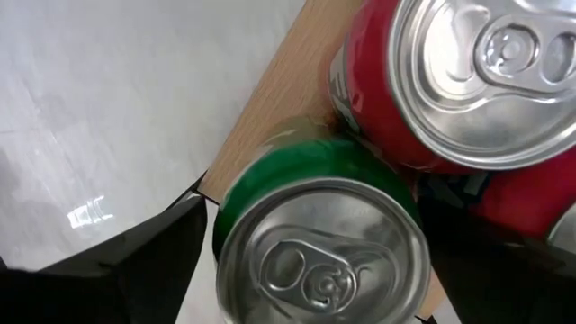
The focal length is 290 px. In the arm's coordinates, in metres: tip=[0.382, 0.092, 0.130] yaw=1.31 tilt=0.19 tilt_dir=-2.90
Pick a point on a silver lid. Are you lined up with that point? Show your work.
Silver lid: pixel (320, 247)
Where the gripper would land: (316, 212)
Offset right in the image ≈ 0.000 m
Offset up in the image ≈ 0.002 m
Image right, in the arm's axes = (cos(yaw), sin(yaw)) = (cos(1.31), sin(1.31)) = (0.258, 0.966)
Image up, in the arm's axes = (-sin(yaw), cos(yaw)) = (-0.966, 0.258)
Move = offset right × image right + offset up × image up = 0.000 × (0.258, 0.966) + 0.002 × (-0.966, 0.258) = (-0.002, 0.001) m
Target = tip + move = (0.382, 0.092) + (-0.002, 0.001) = (0.380, 0.093) m
Length of the move = √((-0.002)² + 0.001²) = 0.002 m
Lined up (within 0.02 m)? 0.002 < 0.02, so yes
